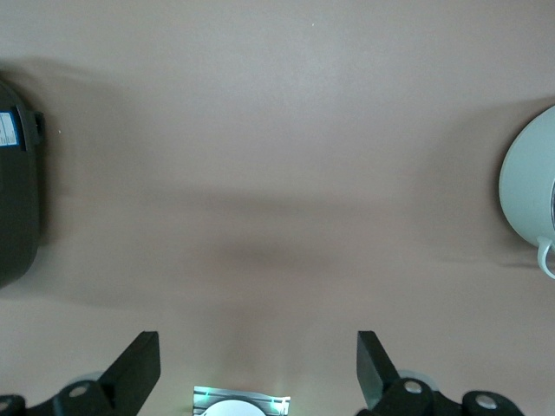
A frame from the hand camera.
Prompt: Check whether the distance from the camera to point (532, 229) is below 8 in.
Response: No.

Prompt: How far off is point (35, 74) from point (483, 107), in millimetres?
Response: Estimated: 701 mm.

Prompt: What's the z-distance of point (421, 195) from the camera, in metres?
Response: About 0.562 m from the camera.

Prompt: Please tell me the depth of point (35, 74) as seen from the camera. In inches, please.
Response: That's 20.5 in.

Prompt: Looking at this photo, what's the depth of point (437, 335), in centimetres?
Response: It's roughly 64.0 cm from the lens.

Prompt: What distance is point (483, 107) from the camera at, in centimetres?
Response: I'd estimate 52.0 cm.

